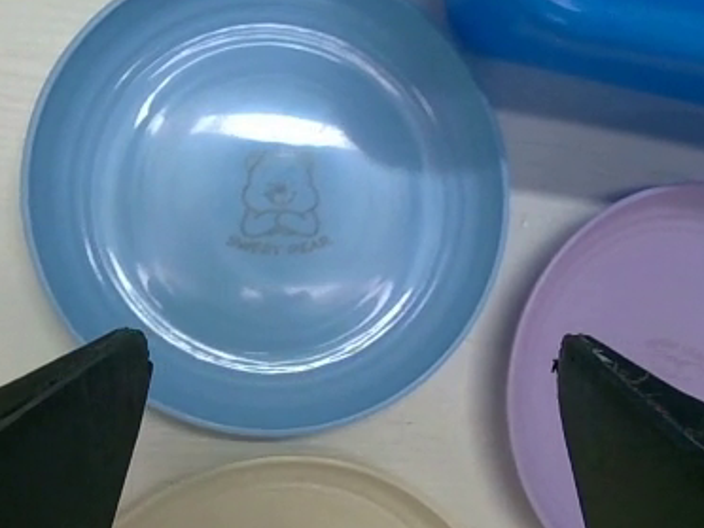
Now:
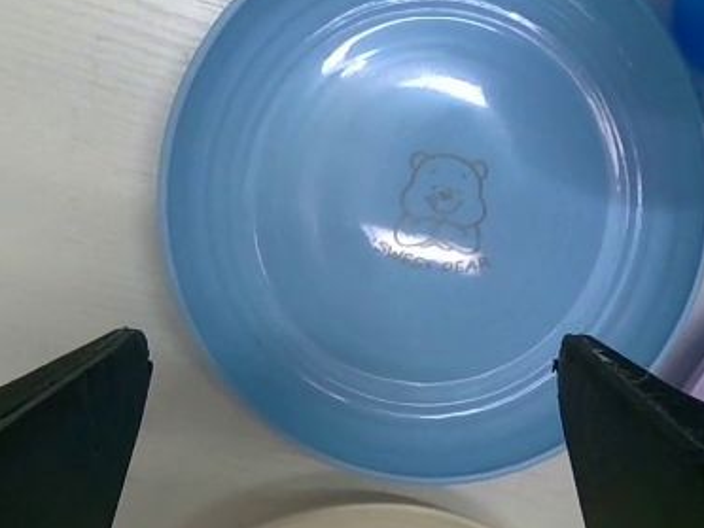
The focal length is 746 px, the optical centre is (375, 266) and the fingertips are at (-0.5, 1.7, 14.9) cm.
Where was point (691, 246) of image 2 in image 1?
[494, 200]
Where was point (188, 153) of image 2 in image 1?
[46, 181]
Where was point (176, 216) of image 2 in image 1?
[46, 231]
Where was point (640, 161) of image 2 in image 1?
[444, 136]
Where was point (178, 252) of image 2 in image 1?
[50, 263]
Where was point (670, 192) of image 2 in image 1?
[471, 157]
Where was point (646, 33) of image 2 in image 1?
[420, 30]
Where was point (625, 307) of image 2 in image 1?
[455, 259]
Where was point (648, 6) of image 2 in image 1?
[416, 8]
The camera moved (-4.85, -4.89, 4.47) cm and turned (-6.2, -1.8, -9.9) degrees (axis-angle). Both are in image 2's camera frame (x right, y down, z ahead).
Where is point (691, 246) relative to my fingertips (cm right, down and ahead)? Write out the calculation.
In image 1: (494, 200)
Lens distortion: small
Without the rotation = (494, 200) rotated by (6.2, 1.8, 9.9) degrees = (537, 141)
Disparity in x = 537 - 691 = -154 px
Pixels from centre = 537 - 375 = 162 px
Depth = (focal length * move right - pixels from centre * move ahead) / disparity = (746 * (-4.85) - 162 * 4.47) / (-154) = (-3618.1 - 724.14) / (-154) = -4342.24 / (-154) = 28.2 cm
Right of the camera = (x - centre x) * depth / focal length = (691 - 375) * 28.2 / 746 = 11.9 cm
Down from the camera = (y - centre y) * depth / focal length = (246 - 266) * 28.2 / 746 = -0.8 cm
From the fingertips = (right, down, depth) - fingertips = (11.9, -0.8, 28.2) - (-0.5, 1.7, 14.9) = (12.4, -2.5, 13.3) cm
Is that point where the fingertips would close? no
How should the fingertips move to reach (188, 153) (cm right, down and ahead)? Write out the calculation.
In image 1: (46, 181)
Lens distortion: small
Without the rotation = (46, 181) rotated by (6.2, 1.8, 9.9) degrees = (93, 46)
Disparity in y = 46 - 153 = -107 px
Pixels from centre = 46 - 266 = -220 px
Depth = (focal length * move down - pixels from centre * move ahead) / disparity = (746 * (-4.89) - (-220) * 4.47) / (-107) = (-3647.94 - (-983.4)) / (-107) = -2664.54 / (-107) = 24.9 cm
Right of the camera = (x - centre x) * depth / focal length = (188 - 375) * 24.9 / 746 = -6.2 cm
Down from the camera = (y - centre y) * depth / focal length = (153 - 266) * 24.9 / 746 = -3.8 cm
From the fingertips = (right, down, depth) - fingertips = (-6.2, -3.8, 24.9) - (-0.5, 1.7, 14.9) = (-5.7, -5.5, 10.0) cm
Is that point where the fingertips would close? no
